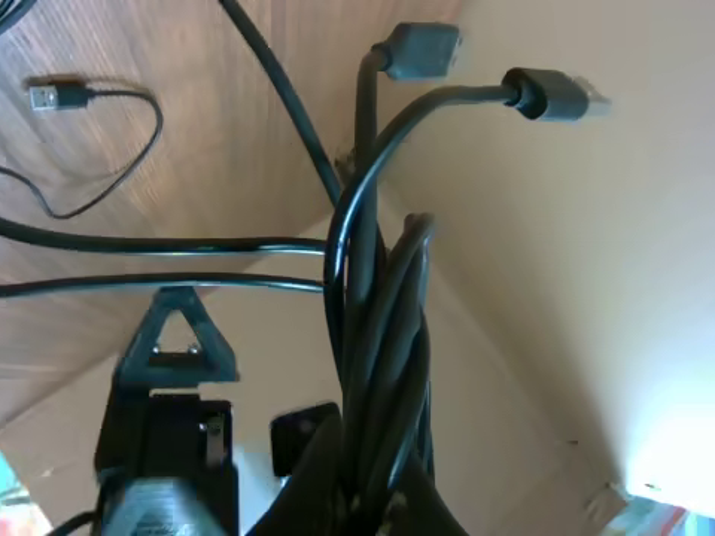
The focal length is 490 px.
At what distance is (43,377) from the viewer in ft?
2.193

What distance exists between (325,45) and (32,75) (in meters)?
0.234

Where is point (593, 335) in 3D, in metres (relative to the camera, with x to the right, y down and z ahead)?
(0.331, 0.095, 0.670)

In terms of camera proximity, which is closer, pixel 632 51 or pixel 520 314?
pixel 632 51

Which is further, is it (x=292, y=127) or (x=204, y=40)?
(x=292, y=127)

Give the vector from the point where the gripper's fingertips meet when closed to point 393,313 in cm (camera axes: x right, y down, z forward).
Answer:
(0.6, -2.6, -1.4)

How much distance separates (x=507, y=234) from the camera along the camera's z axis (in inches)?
27.66

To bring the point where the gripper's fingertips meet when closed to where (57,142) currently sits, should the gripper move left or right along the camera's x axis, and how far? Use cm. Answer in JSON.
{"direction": "left", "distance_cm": 19.3}

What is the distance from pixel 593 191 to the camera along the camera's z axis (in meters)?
0.516

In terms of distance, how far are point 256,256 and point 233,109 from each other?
1.506 feet

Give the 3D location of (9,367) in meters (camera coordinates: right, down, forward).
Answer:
(-0.405, 0.116, 0.563)

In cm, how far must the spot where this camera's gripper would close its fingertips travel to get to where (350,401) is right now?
2.5

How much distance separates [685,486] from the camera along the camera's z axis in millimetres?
705

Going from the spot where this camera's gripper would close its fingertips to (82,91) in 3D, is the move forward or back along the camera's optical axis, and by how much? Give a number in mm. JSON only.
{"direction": "forward", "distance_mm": 191}

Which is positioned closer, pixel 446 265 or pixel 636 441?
pixel 636 441

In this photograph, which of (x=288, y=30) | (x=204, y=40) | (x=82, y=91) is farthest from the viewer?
(x=288, y=30)

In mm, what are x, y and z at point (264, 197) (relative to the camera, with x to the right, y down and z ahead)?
(-121, -92, 632)

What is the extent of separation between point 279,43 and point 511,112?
298mm

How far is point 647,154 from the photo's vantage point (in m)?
0.436

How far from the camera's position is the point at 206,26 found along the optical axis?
1.009 feet

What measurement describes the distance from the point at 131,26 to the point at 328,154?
15.19 inches

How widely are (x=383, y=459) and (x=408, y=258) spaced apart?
33 millimetres

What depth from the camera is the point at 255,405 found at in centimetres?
81.9

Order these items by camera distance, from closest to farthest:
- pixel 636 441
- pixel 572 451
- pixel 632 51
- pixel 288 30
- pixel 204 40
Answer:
1. pixel 204 40
2. pixel 288 30
3. pixel 632 51
4. pixel 636 441
5. pixel 572 451

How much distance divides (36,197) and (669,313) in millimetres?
612

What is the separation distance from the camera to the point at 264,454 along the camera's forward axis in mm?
791

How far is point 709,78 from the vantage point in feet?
1.166
